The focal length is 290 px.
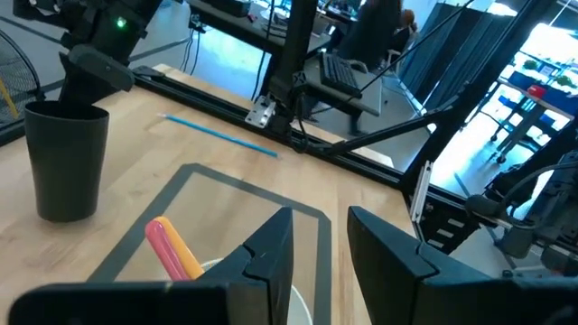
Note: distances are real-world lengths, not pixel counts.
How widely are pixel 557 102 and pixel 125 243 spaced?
15.133 feet

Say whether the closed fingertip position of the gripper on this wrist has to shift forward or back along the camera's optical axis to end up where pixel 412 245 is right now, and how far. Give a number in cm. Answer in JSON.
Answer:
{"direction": "back", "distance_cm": 3.6}

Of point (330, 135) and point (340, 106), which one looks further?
point (340, 106)

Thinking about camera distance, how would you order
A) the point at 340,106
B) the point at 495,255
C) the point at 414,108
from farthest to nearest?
the point at 414,108
the point at 495,255
the point at 340,106

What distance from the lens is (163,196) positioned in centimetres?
45.8

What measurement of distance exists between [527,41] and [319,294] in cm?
60.2

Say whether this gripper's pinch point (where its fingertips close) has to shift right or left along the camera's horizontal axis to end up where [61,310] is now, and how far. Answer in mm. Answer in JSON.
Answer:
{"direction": "left", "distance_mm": 39}

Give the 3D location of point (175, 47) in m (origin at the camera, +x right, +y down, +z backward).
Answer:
(-1.409, -1.438, -3.538)

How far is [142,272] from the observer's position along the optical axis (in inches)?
13.81

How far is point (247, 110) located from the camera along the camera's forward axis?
2.516 ft

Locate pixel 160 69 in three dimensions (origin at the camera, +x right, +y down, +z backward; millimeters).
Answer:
(-362, -266, -802)

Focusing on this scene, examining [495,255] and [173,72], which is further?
[495,255]

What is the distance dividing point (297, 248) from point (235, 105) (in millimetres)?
441

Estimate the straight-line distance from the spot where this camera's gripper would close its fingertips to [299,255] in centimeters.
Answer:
37.2

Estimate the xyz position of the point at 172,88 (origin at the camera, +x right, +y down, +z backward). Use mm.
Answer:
(-298, -193, -726)

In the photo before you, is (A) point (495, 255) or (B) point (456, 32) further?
(B) point (456, 32)

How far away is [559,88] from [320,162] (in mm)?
4312

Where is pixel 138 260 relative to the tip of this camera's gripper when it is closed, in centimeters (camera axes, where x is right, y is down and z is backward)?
(-20.0, 9.9, -25.1)

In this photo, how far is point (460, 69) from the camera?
13.567ft

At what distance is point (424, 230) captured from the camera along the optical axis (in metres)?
0.803

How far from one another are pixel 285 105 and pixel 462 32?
4664 mm

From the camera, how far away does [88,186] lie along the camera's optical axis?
0.359 meters

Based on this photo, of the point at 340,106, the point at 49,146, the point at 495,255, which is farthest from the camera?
the point at 495,255

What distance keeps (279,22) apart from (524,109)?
4.159 meters

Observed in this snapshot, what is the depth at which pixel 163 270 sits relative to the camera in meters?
0.363

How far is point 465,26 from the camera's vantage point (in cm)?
418.6

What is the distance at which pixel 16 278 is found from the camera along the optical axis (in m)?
0.299
